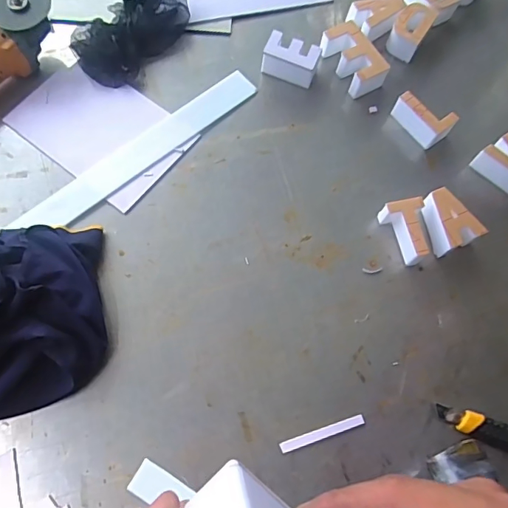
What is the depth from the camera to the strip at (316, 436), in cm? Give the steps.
Edge pixels: (280, 449), (363, 418)
Physical size across the line of sight ≈ 10.8 cm
Size in pixels = √((363 − 280)² + (449 − 418)²) = 89 px
Focal length ≈ 460 px
Distance from the camera = focal length × physical size ÷ size in pixels = 460 × 10.8 ÷ 89 = 55.8 cm
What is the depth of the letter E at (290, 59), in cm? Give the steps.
Edge pixels: (263, 49), (316, 69)
Physical size across the line of sight ≈ 9.0 cm
Size in pixels = √((316 − 263)² + (69 − 49)²) = 57 px
Distance from the camera = focal length × physical size ÷ size in pixels = 460 × 9.0 ÷ 57 = 72.6 cm
